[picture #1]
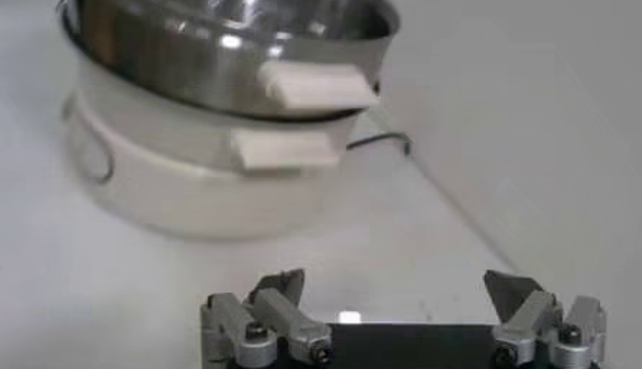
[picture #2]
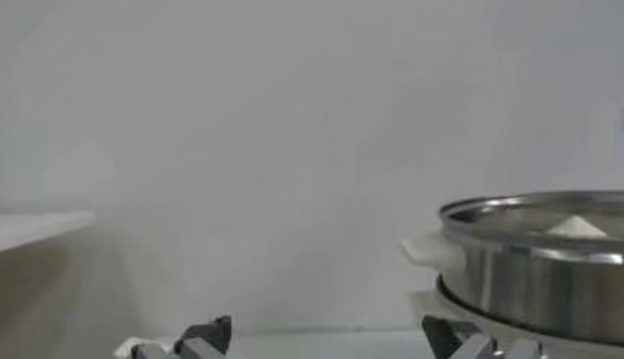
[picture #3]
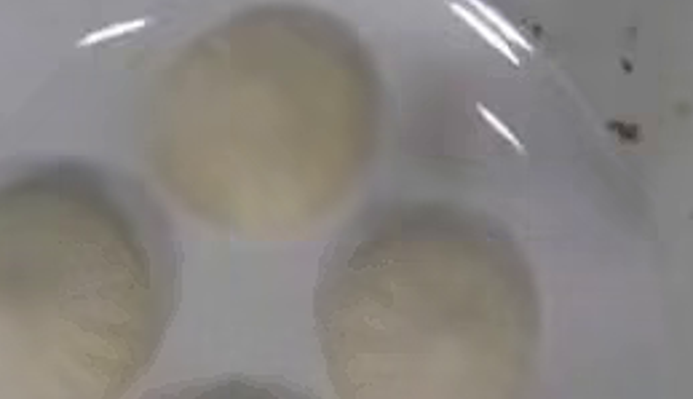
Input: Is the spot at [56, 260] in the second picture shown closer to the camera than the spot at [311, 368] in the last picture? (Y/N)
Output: N
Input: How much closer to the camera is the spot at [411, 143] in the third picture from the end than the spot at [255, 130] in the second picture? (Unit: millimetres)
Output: 102mm
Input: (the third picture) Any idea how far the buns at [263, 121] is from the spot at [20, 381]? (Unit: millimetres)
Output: Approx. 126mm
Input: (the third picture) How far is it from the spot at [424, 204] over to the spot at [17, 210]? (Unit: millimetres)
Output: Approx. 148mm
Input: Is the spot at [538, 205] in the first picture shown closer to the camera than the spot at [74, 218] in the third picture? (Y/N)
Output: N
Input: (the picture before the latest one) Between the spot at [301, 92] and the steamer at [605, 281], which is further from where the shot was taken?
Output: The spot at [301, 92]
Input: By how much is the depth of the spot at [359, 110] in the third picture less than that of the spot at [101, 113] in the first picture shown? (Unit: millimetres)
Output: 56mm
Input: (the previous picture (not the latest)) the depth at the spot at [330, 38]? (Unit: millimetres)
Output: Approx. 710mm
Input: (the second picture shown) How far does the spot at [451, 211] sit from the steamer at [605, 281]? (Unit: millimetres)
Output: Approx. 186mm
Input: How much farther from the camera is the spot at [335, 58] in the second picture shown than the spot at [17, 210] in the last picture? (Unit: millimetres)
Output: 395mm
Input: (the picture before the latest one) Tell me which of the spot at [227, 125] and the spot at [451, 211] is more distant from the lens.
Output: The spot at [227, 125]
